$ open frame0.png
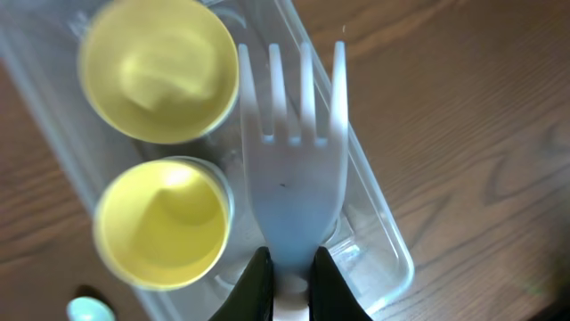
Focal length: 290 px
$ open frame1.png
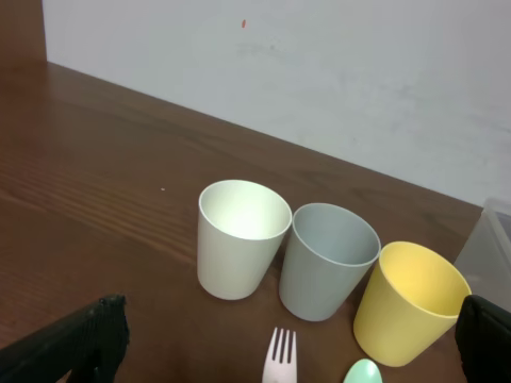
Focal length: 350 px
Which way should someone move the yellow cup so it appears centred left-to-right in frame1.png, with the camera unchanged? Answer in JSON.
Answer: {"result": "left"}
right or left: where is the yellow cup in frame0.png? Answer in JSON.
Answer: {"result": "left"}
